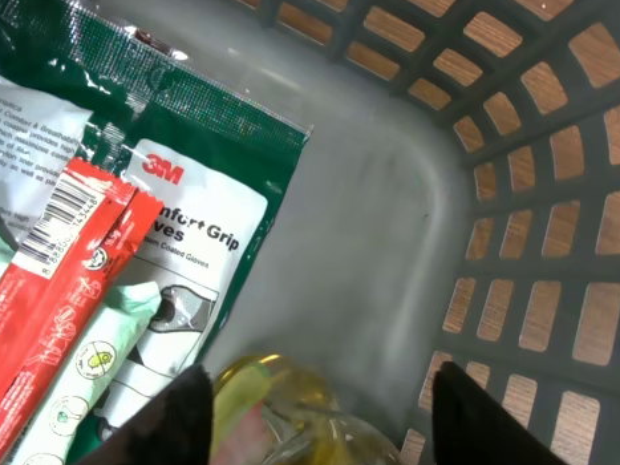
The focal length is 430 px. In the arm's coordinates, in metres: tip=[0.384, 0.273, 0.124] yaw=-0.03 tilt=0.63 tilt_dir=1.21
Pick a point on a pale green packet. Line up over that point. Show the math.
Pale green packet: at (117, 326)
Going straight down, the gripper lands at: (271, 336)
Error right in the image ≈ -0.058 m
Error up in the image ≈ 0.007 m
Image right, in the arm's axes = (cos(yaw), sin(yaw)) = (cos(-0.03), sin(-0.03)) = (1.000, -0.030)
Image up, in the arm's axes = (-sin(yaw), cos(yaw)) = (0.030, 1.000)
Move = error right × image right + error up × image up = -0.058 × (1.000, -0.030) + 0.007 × (0.030, 1.000) = (-0.058, 0.009) m
New position = tip + move = (0.384, 0.273) + (-0.058, 0.009) = (0.326, 0.282) m
Length of the move = √((-0.058)² + 0.009²) = 0.059 m
Lined up already (within 0.02 m)? 0.059 ≥ 0.02, so no
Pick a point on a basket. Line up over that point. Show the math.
Basket: at (509, 234)
Going straight down, the gripper lands at: (271, 336)
Error right in the image ≈ 0.099 m
Error up in the image ≈ 0.046 m
Image right, in the arm's axes = (cos(yaw), sin(yaw)) = (cos(-0.03), sin(-0.03)) = (1.000, -0.030)
Image up, in the arm's axes = (-sin(yaw), cos(yaw)) = (0.030, 1.000)
Move = error right × image right + error up × image up = 0.099 × (1.000, -0.030) + 0.046 × (0.030, 1.000) = (0.100, 0.043) m
New position = tip + move = (0.384, 0.273) + (0.100, 0.043) = (0.484, 0.316) m
Length of the move = √(0.100² + 0.043²) = 0.109 m
Lined up already (within 0.02 m)? 0.109 ≥ 0.02, so no
